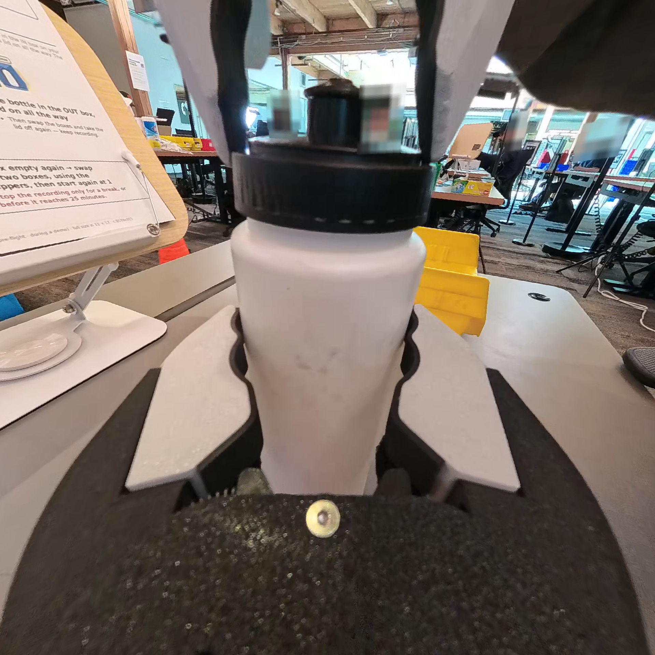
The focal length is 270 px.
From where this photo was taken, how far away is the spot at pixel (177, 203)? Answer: roughly 13.0 in
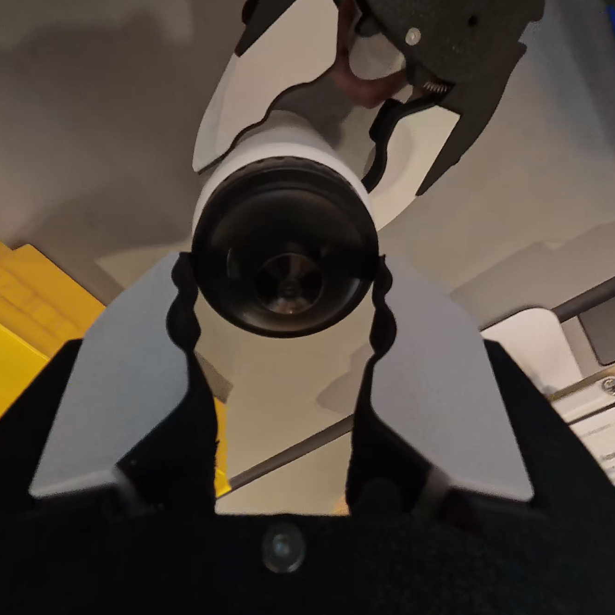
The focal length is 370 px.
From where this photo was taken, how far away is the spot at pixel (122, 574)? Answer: roughly 1.8 in
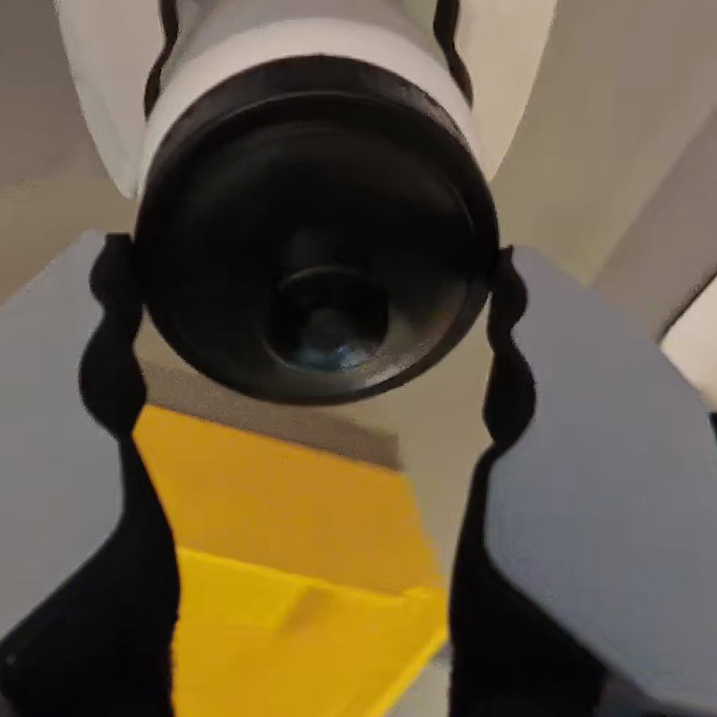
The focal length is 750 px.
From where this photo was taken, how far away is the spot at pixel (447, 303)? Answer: roughly 5.3 in
